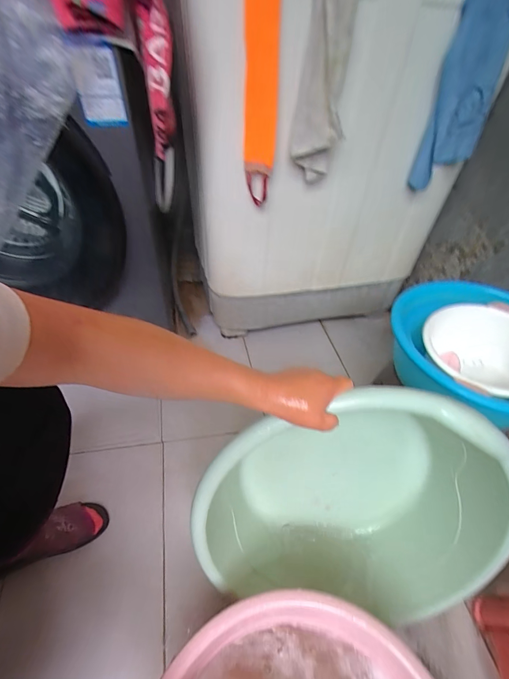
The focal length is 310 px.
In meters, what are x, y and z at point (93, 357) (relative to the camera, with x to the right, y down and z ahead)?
(-0.157, 0.023, 0.307)

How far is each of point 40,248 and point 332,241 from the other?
70.6 centimetres

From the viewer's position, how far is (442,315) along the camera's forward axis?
2.364ft

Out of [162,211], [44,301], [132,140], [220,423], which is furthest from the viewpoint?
[162,211]

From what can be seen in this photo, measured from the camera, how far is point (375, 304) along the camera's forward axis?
1.064 meters

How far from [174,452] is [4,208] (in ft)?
1.885

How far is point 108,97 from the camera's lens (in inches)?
23.39

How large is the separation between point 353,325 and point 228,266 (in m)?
0.491

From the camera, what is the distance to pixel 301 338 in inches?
44.33

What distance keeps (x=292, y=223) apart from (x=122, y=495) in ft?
2.513

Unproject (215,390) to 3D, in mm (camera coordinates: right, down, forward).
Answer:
(-43, 61, 336)

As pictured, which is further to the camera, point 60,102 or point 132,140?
point 132,140

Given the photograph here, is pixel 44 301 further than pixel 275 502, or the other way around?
pixel 275 502

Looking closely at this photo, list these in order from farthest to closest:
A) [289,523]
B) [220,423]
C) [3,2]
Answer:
[220,423], [289,523], [3,2]

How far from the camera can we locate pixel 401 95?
2.551ft

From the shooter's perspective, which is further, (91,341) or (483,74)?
(483,74)

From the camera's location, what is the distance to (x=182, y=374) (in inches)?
12.99

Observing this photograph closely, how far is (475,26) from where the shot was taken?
2.151 ft

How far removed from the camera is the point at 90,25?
52.5 cm

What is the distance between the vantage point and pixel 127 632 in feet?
1.539

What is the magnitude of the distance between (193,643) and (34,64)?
2.733ft

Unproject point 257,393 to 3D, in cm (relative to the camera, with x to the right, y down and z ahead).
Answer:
(0.3, 6.6, 34.1)

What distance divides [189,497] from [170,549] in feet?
0.370
